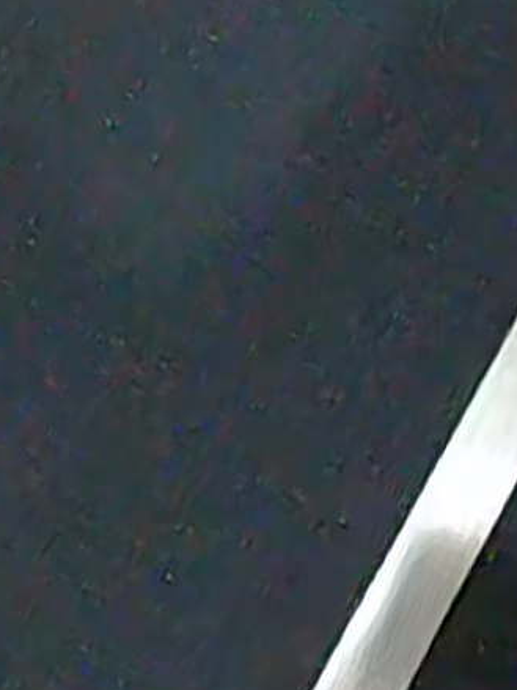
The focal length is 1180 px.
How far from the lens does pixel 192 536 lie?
2.072 feet

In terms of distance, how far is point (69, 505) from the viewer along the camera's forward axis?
0.628 m

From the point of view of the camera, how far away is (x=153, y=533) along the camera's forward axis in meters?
0.633

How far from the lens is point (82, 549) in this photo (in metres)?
0.623

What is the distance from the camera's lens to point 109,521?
0.631m
